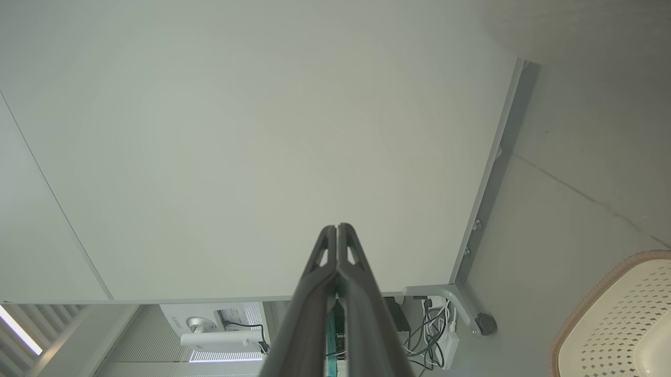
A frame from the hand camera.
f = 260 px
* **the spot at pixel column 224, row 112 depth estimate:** 58.9 centimetres
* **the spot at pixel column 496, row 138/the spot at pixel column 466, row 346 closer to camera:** The spot at pixel column 496, row 138
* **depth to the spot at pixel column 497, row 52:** 56.4 centimetres
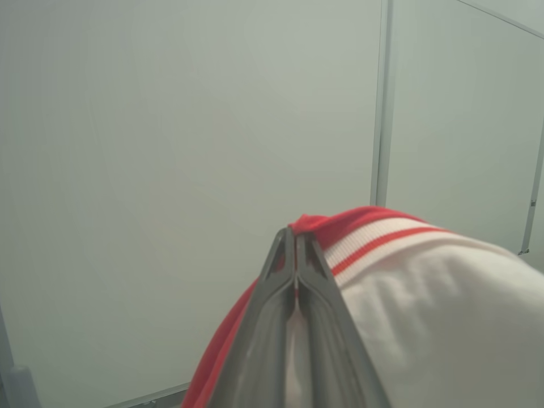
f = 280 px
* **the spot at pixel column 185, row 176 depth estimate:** 67.1 centimetres
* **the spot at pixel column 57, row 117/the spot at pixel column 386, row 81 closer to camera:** The spot at pixel column 57, row 117
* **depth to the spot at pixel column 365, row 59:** 78.8 centimetres
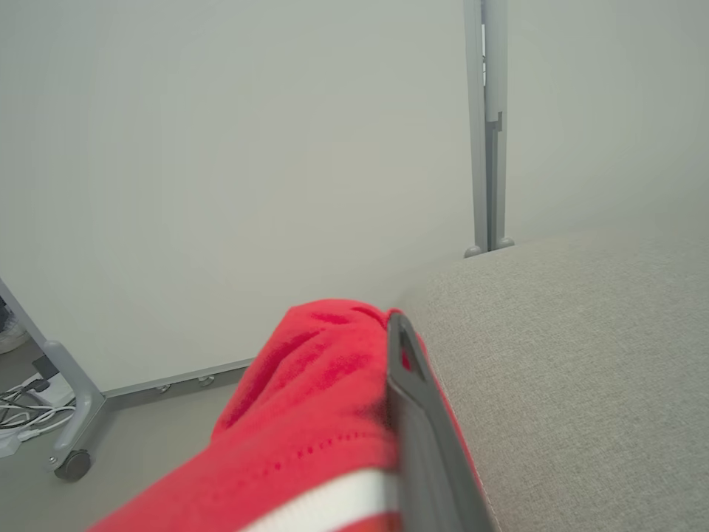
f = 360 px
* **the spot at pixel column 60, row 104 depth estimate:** 62.6 centimetres
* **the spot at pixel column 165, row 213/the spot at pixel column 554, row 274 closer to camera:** The spot at pixel column 554, row 274
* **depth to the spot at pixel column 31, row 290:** 75.3 centimetres
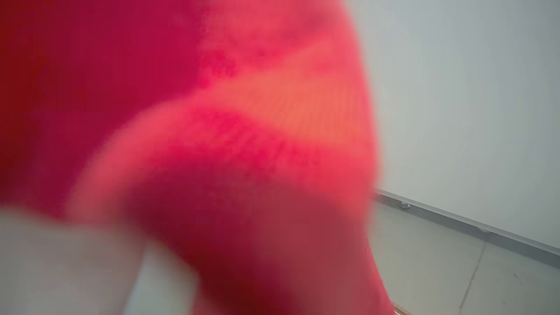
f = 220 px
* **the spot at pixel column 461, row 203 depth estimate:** 63.1 centimetres
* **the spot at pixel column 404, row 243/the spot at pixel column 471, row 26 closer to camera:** The spot at pixel column 471, row 26
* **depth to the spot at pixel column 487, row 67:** 45.5 centimetres
